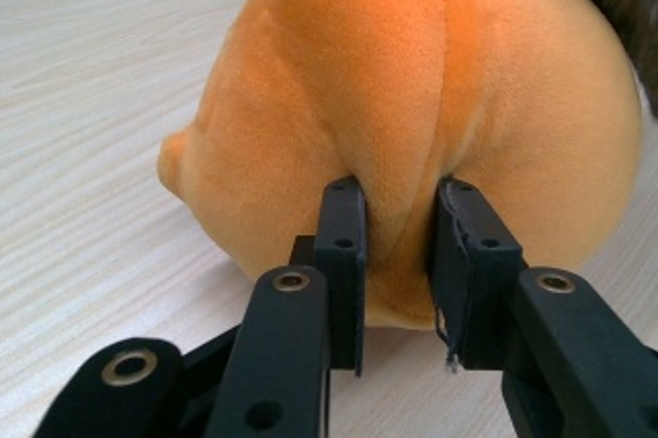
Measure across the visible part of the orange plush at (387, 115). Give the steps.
Actual size ~ 10.7 cm
Endpoints: (232, 29), (605, 236)
Apparent size = sqrt((605 - 232)**2 + (236 - 29)**2) = 427 px
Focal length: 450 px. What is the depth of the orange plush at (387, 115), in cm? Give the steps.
Depth = focal length * actual size / apparent size = 450 * 10.7 / 427 = 11.3 cm
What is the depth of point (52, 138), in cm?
21.3
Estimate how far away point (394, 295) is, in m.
0.10
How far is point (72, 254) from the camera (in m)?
0.17
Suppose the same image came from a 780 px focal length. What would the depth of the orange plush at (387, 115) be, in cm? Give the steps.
Depth = focal length * actual size / apparent size = 780 * 10.7 / 427 = 19.5 cm
